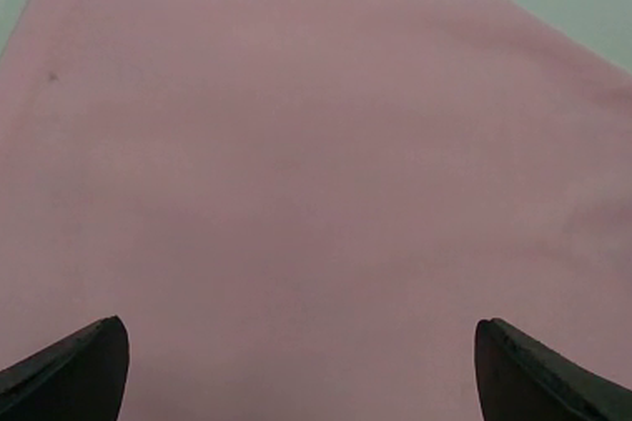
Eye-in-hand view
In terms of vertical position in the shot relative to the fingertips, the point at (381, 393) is further down.
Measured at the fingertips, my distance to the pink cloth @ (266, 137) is 15.0 centimeters.
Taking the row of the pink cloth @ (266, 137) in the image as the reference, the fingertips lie below it.
